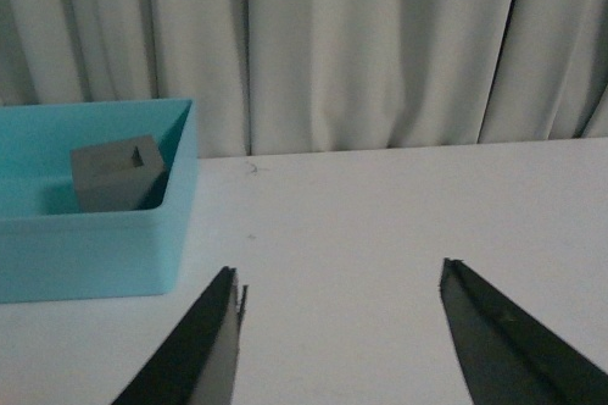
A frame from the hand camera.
To center the gripper on the gray cube, go left or right?
A: left
B: right
Answer: A
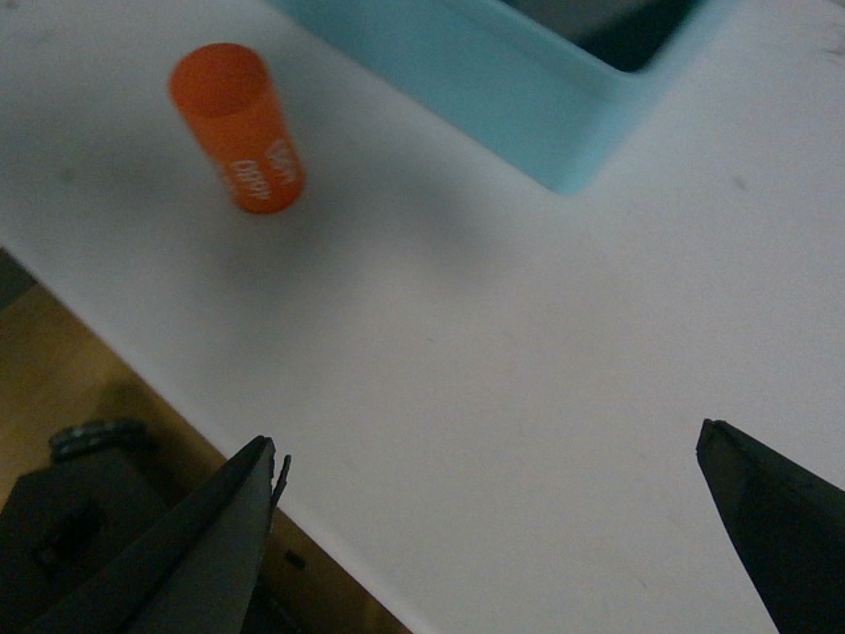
To center the gripper on the box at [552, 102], go left or right?
A: right
B: left
Answer: A
